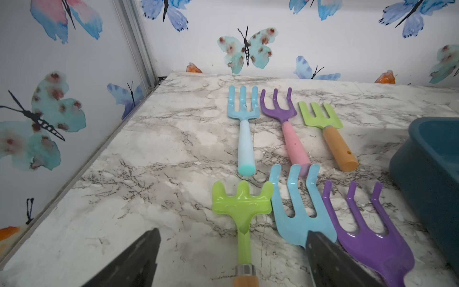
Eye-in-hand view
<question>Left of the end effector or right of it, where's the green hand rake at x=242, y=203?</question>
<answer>Right.</answer>
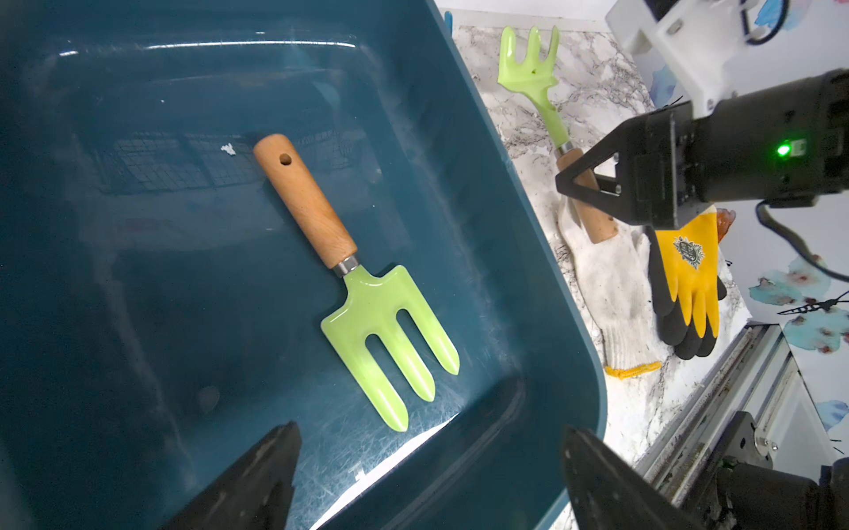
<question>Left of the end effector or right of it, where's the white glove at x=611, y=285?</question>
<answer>Right.</answer>
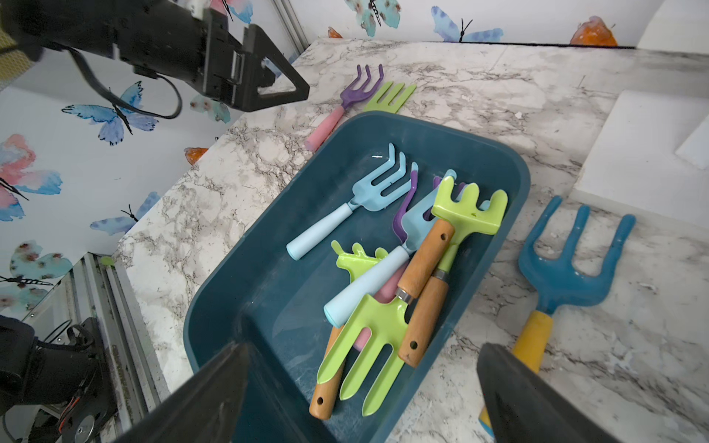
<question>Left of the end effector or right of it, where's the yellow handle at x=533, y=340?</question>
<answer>Right.</answer>
